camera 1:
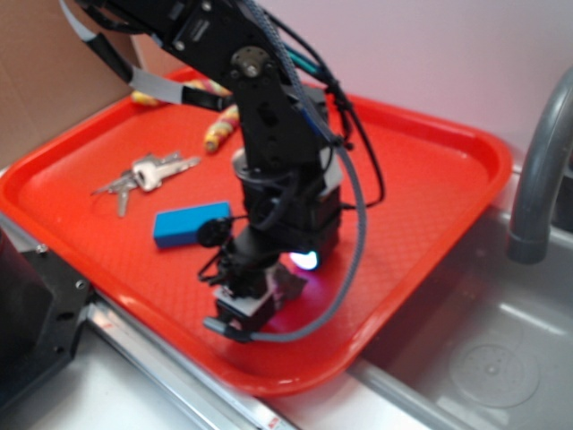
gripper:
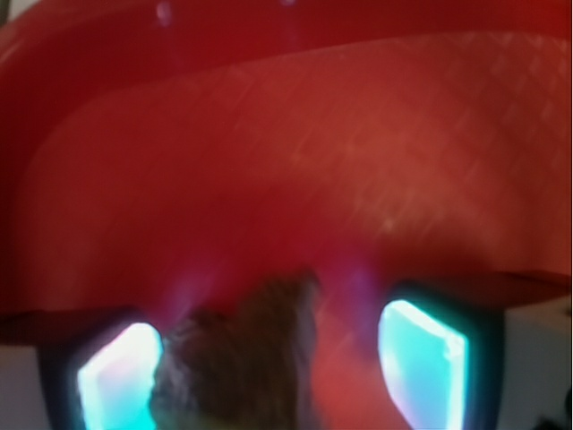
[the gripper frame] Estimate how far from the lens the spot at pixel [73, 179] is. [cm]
About 6.8 centimetres.
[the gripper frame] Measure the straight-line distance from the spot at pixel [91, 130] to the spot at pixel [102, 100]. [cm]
About 0.7 centimetres.
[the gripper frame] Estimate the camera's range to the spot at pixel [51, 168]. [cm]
About 6.7 centimetres.
